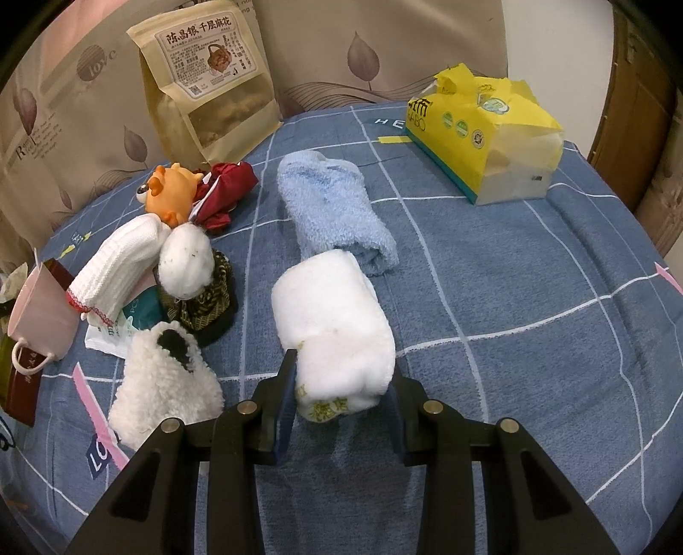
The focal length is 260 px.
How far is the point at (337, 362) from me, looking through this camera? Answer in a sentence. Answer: I'd estimate 3.9 inches.
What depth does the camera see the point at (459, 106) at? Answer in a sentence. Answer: It's roughly 6.4 inches from the lens.
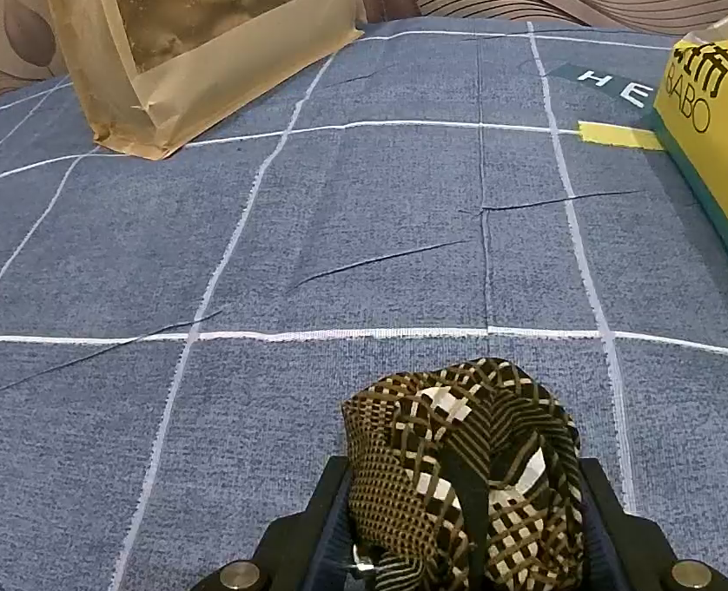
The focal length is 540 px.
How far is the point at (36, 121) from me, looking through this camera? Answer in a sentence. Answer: I'd estimate 13.1 inches.
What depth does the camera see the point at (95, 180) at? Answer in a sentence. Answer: It's roughly 9.8 inches from the lens.
